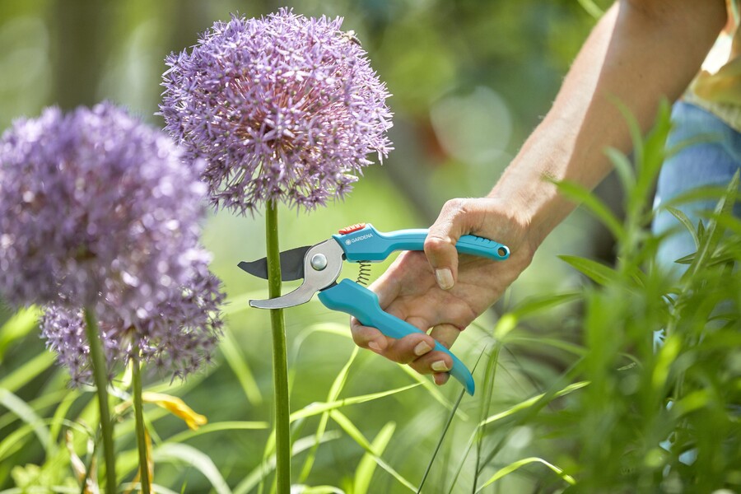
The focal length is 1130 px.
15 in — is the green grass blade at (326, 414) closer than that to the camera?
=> No.
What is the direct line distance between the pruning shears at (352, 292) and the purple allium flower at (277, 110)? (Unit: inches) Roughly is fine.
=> 6 in.
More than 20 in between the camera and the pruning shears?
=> Yes.
